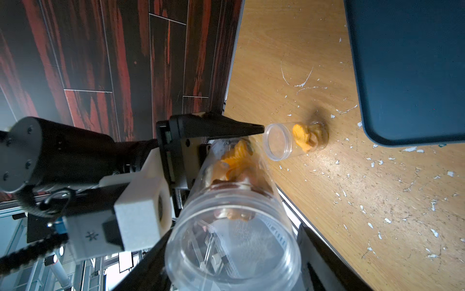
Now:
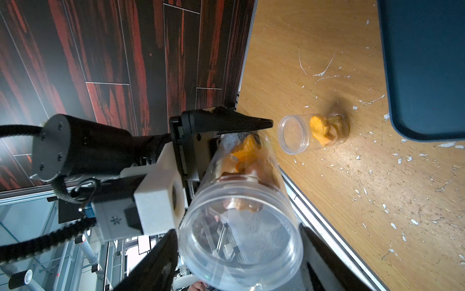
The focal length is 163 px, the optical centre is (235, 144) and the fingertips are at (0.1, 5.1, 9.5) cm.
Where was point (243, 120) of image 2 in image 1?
[234, 126]
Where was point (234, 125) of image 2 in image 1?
[225, 130]
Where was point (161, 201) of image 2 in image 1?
[146, 212]
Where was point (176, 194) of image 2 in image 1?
[162, 204]
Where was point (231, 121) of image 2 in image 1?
[222, 126]
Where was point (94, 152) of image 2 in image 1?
[70, 159]
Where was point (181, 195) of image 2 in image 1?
[167, 205]
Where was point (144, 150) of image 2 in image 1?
[127, 157]
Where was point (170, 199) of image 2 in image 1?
[156, 210]
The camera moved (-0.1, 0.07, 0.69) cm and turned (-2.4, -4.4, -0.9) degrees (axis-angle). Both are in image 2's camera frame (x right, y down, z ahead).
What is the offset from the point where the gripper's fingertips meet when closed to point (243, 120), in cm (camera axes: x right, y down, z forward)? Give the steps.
In image 1: (234, 126)
Lens distortion: small
With the camera's turn undone = (234, 126) rotated by (2.4, 4.4, 0.9) degrees = (247, 119)
Shift in x = 247 − 243 = 4 px, too small to triangulate
Depth ≈ 15.4 cm
Right of the camera ≈ 0.8 cm
Down from the camera ≈ -2.1 cm
Offset = (right, down, depth) − fingertips = (0.8, -2.1, 15.4) − (0.1, 5.1, 9.5) = (0.7, -7.2, 5.9) cm
Between the fingers? no
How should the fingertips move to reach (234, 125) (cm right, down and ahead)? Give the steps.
In image 1: (225, 130)
Lens distortion: small
With the camera's turn undone = (225, 130) rotated by (2.4, 4.4, 0.9) degrees = (238, 123)
Shift in x = 238 − 234 = 4 px, too small to triangulate
Depth ≈ 15.2 cm
Right of the camera ≈ 0.0 cm
Down from the camera ≈ -1.6 cm
Offset = (right, down, depth) − fingertips = (0.0, -1.6, 15.2) − (0.1, 5.1, 9.5) = (-0.1, -6.7, 5.7) cm
Between the fingers? no
